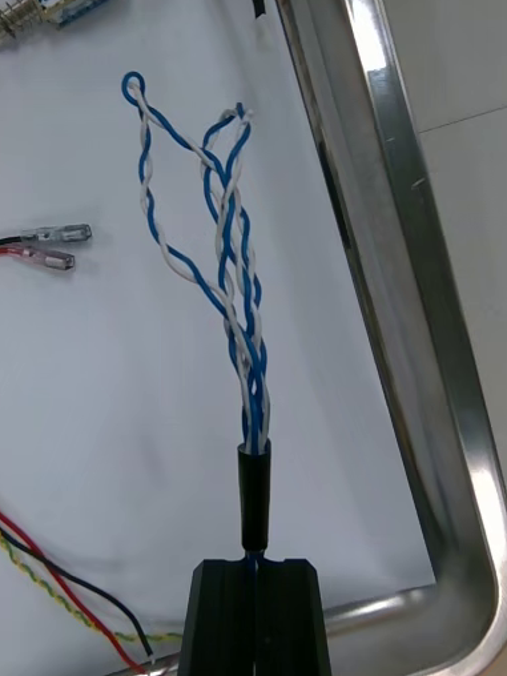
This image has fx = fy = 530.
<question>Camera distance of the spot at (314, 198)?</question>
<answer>approx. 181 mm</answer>
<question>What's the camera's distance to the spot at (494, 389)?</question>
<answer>approx. 199 mm</answer>
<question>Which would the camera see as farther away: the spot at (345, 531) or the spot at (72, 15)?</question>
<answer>the spot at (345, 531)</answer>
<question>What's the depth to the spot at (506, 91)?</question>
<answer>approx. 180 mm</answer>
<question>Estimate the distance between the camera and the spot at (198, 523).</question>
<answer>approx. 200 mm</answer>
